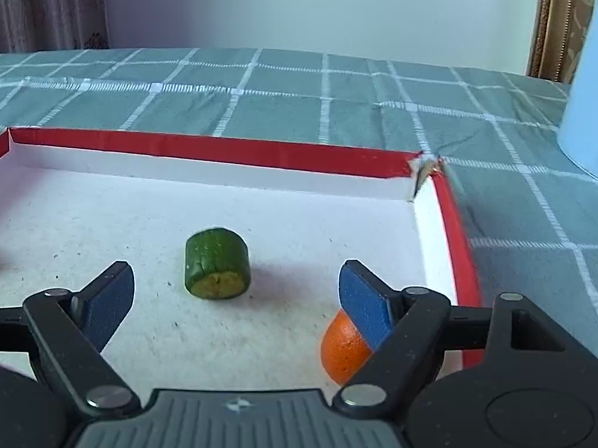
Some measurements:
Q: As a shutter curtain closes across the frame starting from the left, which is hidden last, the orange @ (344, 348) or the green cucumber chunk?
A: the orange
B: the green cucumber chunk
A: A
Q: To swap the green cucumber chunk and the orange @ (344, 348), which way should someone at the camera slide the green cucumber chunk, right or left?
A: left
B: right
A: B
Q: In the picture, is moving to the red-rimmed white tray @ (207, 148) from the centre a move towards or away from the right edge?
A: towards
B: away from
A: B
